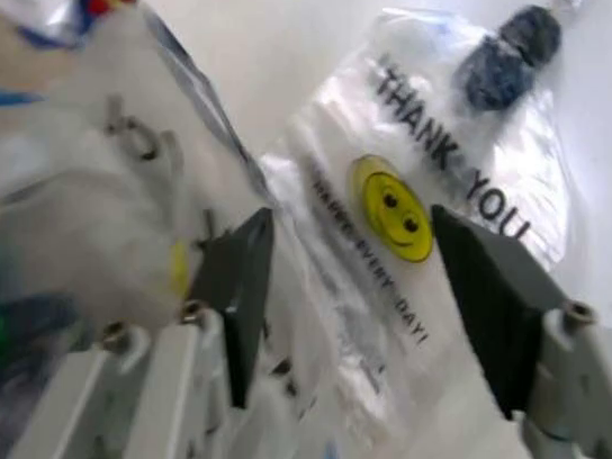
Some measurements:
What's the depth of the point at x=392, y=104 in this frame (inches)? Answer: 19.0 in, roughly.
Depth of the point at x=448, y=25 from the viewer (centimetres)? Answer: Around 46.1 cm.
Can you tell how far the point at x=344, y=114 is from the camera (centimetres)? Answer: The camera is 50.9 cm from the point at x=344, y=114.
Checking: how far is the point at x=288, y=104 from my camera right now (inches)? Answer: Its depth is about 25.0 in.
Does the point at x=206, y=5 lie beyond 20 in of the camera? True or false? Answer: True.
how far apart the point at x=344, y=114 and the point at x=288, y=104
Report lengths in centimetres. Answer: Best guess: 15.8 cm.
